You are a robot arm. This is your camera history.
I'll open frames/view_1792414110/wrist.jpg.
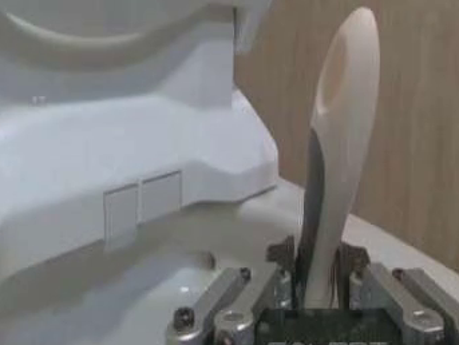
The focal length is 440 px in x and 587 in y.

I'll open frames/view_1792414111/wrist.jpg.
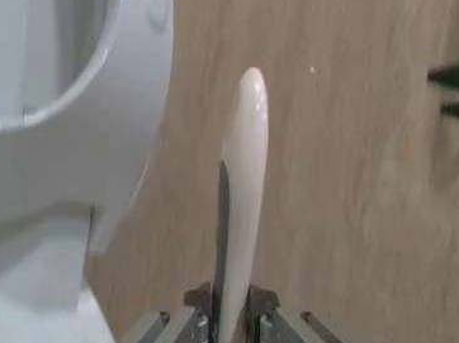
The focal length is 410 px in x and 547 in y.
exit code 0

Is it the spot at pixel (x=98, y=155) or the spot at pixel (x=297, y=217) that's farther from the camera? the spot at pixel (x=297, y=217)
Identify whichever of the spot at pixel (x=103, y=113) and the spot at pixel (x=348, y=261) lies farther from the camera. the spot at pixel (x=348, y=261)
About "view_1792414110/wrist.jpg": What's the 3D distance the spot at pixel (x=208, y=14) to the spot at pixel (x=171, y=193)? about 14.5 cm
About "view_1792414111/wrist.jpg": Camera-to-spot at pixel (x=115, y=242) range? about 79.1 cm
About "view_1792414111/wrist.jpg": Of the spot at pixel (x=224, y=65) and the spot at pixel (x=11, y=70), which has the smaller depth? the spot at pixel (x=11, y=70)
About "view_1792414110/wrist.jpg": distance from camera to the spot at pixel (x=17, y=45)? about 33.7 cm
